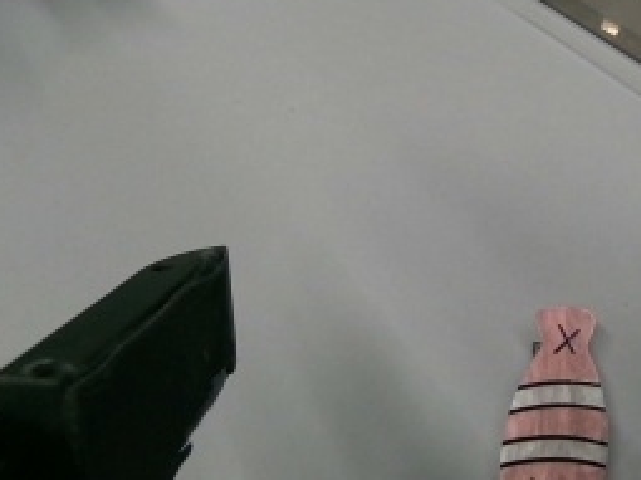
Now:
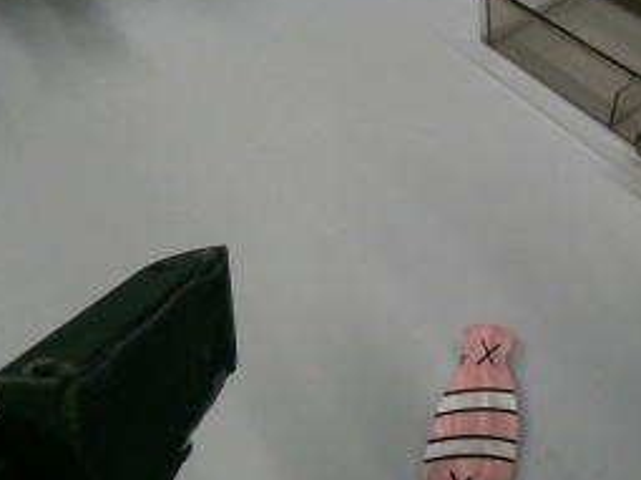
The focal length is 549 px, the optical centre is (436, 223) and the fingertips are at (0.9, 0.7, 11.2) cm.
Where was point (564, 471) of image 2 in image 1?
out of view
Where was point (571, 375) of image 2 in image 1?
out of view
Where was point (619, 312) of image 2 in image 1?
out of view
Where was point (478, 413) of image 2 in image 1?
[560, 409]
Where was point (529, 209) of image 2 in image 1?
[598, 179]
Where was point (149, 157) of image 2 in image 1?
[172, 120]
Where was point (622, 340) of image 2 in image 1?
out of view
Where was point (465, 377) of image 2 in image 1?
[541, 367]
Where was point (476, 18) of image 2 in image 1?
out of view
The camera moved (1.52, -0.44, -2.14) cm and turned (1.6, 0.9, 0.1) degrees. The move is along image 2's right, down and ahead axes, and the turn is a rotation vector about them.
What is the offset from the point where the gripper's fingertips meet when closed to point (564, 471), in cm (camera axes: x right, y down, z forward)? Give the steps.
Same point in image 1: out of view, so can't triangulate
Depth ≈ 14.1 cm
Right of the camera = (x - centre x) × depth / focal length = (564 - 436) × 14.1 / 549 = 3.3 cm
Down from the camera = (y - centre y) × depth / focal length = (471 - 223) × 14.1 / 549 = 6.4 cm
From the fingertips = (right, down, depth) - fingertips = (3.3, 6.4, 14.1) - (0.9, 0.7, 11.2) = (2.4, 5.7, 2.9) cm
Between the fingers? no
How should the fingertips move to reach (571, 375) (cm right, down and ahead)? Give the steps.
Same point in image 1: out of view, so can't triangulate
Depth ≈ 15.6 cm
Right of the camera = (x - centre x) × depth / focal length = (571 - 436) × 15.6 / 549 = 3.8 cm
Down from the camera = (y - centre y) × depth / focal length = (375 - 223) × 15.6 / 549 = 4.3 cm
From the fingertips = (right, down, depth) - fingertips = (3.8, 4.3, 15.6) - (0.9, 0.7, 11.2) = (2.9, 3.6, 4.4) cm
Between the fingers? no
